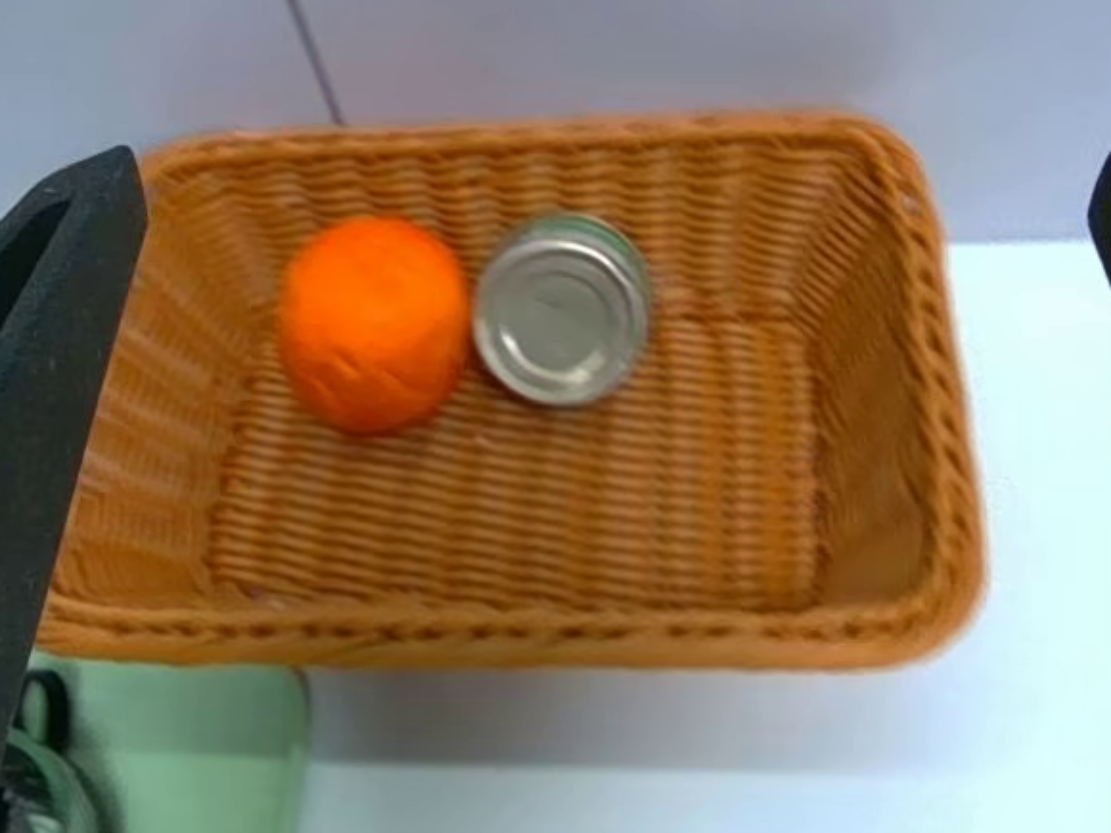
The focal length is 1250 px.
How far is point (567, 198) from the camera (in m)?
0.47
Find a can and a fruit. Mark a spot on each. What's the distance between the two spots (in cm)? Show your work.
Can: pixel (560, 305), depth ≈ 45.2 cm
Fruit: pixel (372, 320), depth ≈ 43.6 cm
Difference in the image plane ≈ 6.6 cm
Depth difference = 45.2 - 43.6 = 1.6 cm
Straight-line distance = √(difference in the image plane² + depth difference²) = √(6.6² + 1.6²) = 6.8 cm
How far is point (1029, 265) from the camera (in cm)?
50.4
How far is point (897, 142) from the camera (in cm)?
42.4
